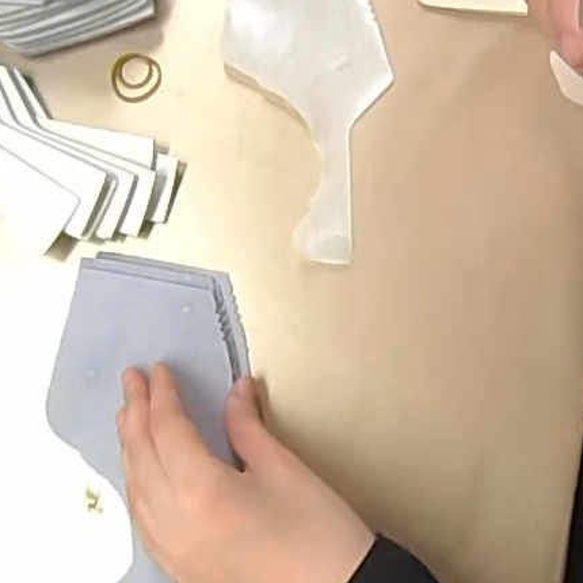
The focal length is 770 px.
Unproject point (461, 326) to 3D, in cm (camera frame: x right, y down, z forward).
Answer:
(8.5, 1.7, 38.7)

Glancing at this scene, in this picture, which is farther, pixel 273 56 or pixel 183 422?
pixel 273 56

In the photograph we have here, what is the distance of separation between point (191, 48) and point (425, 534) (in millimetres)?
273

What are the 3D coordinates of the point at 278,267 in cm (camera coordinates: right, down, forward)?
(-0.6, -1.3, 39.4)

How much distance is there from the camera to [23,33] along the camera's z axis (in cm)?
39.0

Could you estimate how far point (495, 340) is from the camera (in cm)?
38.5

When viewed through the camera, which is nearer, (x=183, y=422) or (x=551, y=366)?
(x=183, y=422)

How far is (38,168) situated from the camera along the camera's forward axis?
390 mm

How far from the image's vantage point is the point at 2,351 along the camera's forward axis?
403mm

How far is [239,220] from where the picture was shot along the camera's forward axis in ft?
1.309

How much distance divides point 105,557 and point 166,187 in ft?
0.595

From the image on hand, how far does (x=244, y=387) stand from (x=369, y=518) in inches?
3.37

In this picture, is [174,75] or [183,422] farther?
[174,75]

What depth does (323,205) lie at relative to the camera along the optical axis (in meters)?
0.394

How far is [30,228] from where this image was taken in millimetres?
397

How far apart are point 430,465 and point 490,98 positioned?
188 mm

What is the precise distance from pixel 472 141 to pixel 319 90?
0.277ft

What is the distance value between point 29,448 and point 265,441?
127 millimetres

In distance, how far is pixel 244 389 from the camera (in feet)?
1.213

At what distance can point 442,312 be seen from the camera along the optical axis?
0.388m

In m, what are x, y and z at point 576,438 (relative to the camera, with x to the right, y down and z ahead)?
(0.139, 0.071, 0.380)
